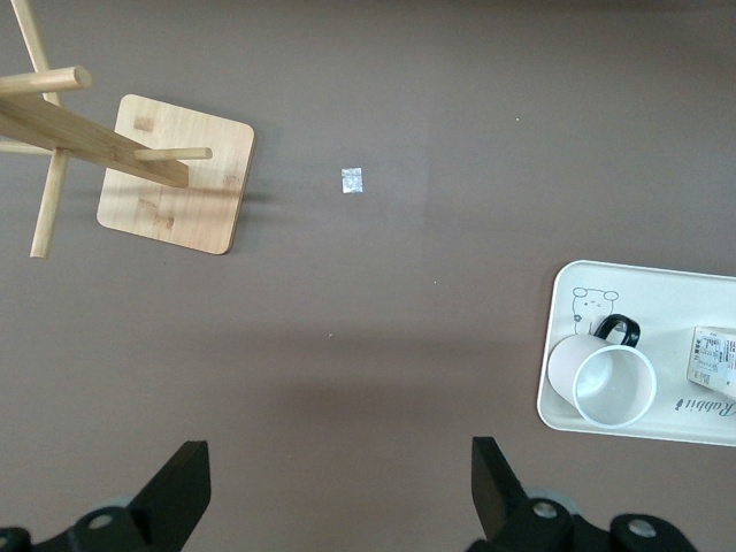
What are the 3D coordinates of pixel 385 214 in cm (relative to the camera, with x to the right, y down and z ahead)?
(1.7, -8.2, 55.2)

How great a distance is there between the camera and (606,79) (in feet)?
1.798

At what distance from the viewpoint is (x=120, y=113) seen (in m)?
0.526

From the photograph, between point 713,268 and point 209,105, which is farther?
point 713,268

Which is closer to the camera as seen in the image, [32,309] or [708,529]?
[32,309]

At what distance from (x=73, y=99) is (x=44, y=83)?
394mm

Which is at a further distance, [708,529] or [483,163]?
[708,529]

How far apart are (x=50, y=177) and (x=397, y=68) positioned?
39.1 centimetres

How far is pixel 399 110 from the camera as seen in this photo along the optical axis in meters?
0.543

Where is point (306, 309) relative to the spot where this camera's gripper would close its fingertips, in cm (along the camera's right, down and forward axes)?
(-7.1, -2.6, 39.4)

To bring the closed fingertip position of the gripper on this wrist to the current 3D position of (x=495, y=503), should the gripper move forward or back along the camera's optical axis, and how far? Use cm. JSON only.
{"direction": "back", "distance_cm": 4.4}

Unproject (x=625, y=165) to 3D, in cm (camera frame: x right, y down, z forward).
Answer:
(31.9, -14.6, 55.7)

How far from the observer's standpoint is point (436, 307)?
0.563 m

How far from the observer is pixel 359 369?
22.29 inches

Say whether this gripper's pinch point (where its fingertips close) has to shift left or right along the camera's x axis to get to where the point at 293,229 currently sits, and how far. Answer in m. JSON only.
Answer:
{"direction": "left", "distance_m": 0.086}

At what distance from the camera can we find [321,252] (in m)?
0.553

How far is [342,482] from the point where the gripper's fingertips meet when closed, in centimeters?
45.9

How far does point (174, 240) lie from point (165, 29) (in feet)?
0.828

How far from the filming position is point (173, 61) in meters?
0.530

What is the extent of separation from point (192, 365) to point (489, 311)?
0.381 meters

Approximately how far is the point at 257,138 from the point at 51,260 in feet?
0.969

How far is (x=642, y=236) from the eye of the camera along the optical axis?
0.565m

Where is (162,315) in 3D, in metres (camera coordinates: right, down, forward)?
(-0.261, 0.043, 0.553)

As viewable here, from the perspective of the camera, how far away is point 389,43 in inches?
21.13

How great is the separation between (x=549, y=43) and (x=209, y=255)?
493mm
